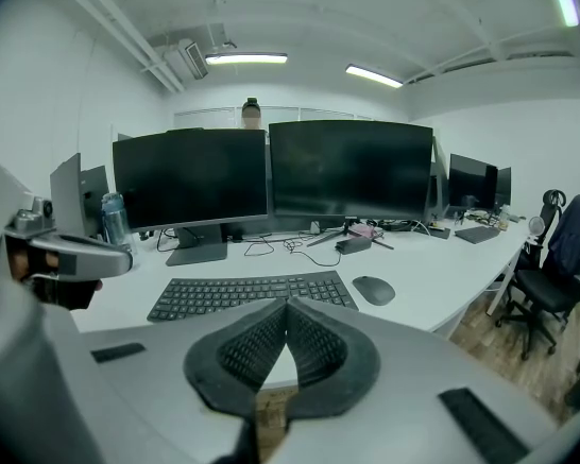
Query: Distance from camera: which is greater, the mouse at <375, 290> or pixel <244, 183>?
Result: Pixel <244, 183>.
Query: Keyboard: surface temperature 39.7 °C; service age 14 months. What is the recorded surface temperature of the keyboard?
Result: The recorded surface temperature of the keyboard is 39.7 °C.
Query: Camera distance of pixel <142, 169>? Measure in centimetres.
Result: Approx. 38.6 cm.
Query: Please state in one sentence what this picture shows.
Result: The picture shows a white office desk with monitors, a keyboard and a mouse, viewed from behind a dark gripper.
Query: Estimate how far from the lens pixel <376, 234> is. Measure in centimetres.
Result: Approx. 67.3 cm.
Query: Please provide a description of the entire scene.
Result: The scene is a bright office with white walls, ceiling lights and a long white desk holding several dark monitors, a black keyboard, a mouse, a bottle and assorted cables. A gripper with dark, textured fingers occupies the foreground, and another device is visible at the left edge. A dark office chair stands on a wood-patterned floor to the right.
